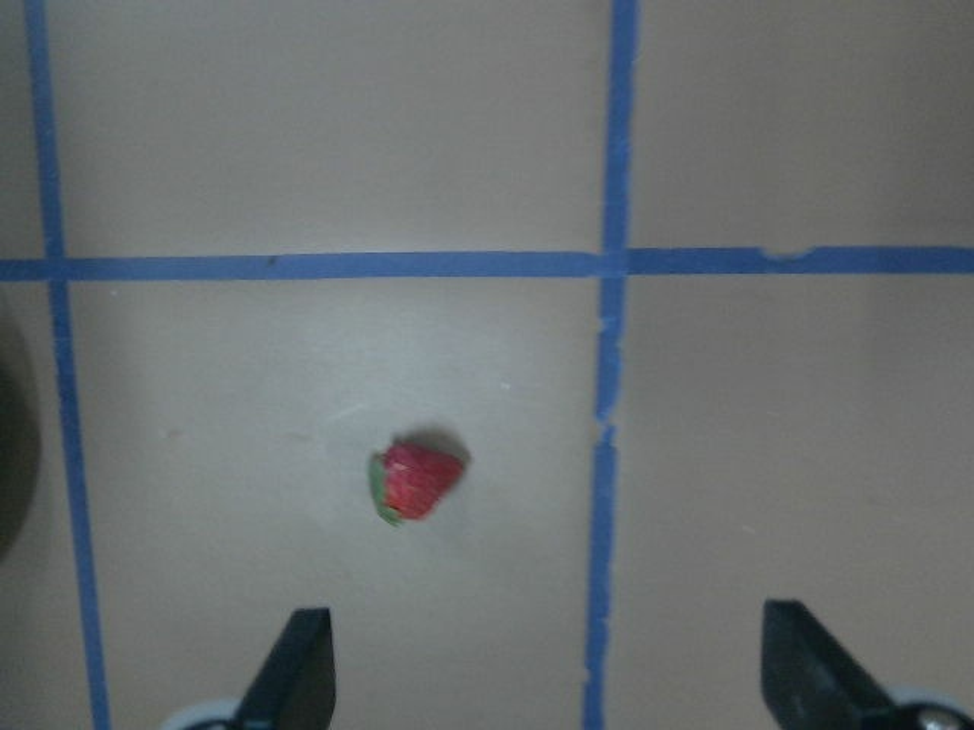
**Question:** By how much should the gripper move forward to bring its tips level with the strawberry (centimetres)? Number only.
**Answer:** 12

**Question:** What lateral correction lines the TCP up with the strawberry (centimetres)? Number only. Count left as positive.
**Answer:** +4

